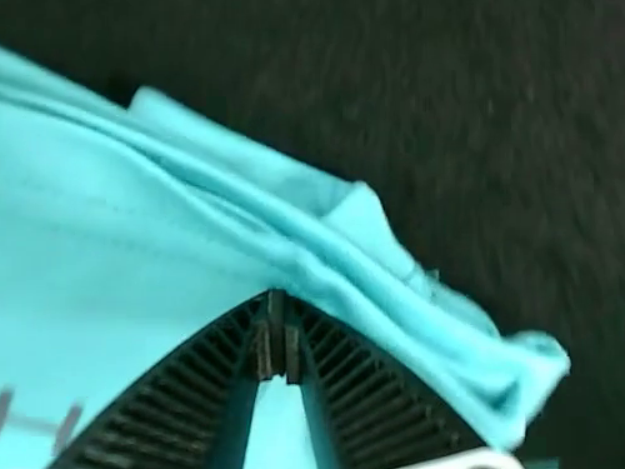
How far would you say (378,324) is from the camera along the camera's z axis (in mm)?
140

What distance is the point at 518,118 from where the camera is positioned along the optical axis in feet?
0.48

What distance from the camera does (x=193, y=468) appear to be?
0.08m

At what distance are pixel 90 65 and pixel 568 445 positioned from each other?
0.572 feet

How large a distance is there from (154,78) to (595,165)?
0.12 meters

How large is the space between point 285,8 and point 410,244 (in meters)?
0.07

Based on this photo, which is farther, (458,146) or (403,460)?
(458,146)

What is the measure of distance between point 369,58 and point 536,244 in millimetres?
68

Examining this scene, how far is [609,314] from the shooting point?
147mm

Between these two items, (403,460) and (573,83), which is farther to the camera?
(573,83)

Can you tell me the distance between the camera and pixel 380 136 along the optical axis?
156 mm

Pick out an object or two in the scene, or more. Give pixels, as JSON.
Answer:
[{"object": "teal shirt", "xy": [109, 263]}]

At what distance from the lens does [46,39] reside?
0.572 feet

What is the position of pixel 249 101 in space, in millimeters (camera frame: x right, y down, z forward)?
(-18, -38, 163)

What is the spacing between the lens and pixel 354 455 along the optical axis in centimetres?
8.7

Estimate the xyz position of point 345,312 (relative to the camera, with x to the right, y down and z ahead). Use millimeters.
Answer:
(8, 19, 141)

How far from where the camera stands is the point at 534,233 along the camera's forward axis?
14.9 cm
